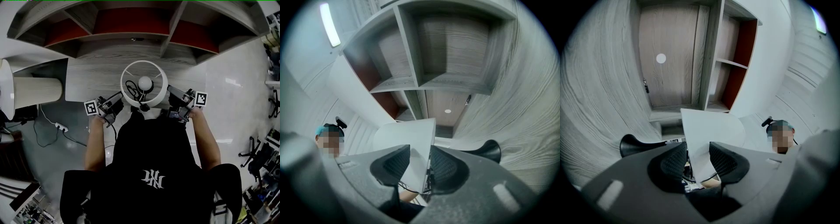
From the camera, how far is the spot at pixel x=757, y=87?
about 0.58 m
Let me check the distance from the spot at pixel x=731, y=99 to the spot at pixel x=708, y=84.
about 0.24 m
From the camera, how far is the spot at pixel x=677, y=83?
about 0.36 m
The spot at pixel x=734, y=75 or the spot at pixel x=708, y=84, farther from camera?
the spot at pixel x=734, y=75
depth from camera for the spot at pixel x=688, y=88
about 0.40 m
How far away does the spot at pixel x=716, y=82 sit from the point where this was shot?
about 0.43 m
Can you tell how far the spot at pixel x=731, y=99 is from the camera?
about 0.43 m
